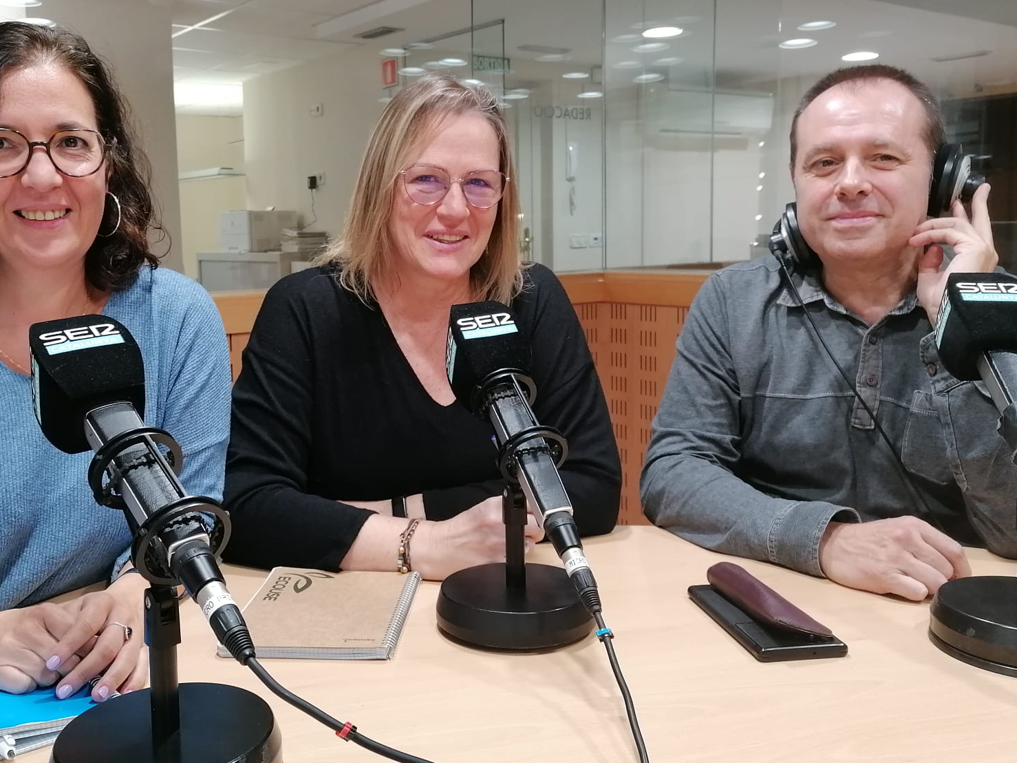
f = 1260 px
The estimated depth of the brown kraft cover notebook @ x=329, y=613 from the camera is 42.6 in.
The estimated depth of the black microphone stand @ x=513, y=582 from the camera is 42.1 in.
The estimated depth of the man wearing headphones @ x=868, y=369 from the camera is 55.2 in.
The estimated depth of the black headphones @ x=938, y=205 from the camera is 56.2 in.
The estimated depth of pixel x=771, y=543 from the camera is 47.3 in.
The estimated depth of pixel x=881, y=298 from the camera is 57.0 in.
